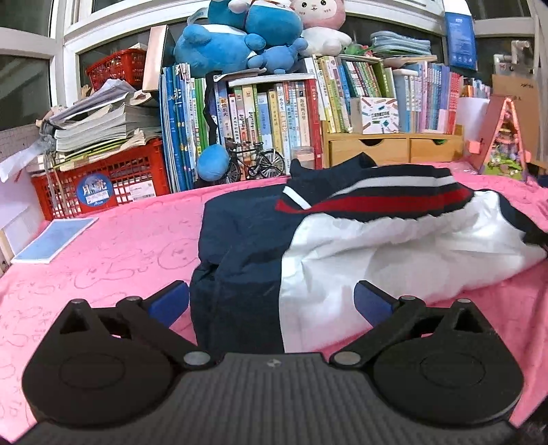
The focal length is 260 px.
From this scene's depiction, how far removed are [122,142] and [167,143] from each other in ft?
0.345

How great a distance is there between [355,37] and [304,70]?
28.0 centimetres

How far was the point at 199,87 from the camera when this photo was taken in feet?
1.531

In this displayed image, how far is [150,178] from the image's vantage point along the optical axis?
1.588 ft

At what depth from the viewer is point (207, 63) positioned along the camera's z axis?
0.454m

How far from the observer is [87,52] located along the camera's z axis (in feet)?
1.620

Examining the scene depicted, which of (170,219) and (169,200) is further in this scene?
(169,200)

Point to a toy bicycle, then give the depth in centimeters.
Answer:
[255, 160], 56.4 centimeters

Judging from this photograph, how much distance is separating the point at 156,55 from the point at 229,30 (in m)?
0.166

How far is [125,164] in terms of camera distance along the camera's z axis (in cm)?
45.9

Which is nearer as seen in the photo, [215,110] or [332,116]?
[215,110]

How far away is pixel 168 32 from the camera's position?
15.51 inches

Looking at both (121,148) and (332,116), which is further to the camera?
(332,116)

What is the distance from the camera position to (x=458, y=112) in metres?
0.591

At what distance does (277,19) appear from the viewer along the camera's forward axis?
434mm

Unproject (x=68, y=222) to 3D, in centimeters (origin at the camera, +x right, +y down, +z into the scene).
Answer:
(-46.7, 0.0, 44.7)

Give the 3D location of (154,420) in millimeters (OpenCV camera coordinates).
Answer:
(-24, 40, 36)

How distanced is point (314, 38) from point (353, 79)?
0.490 ft
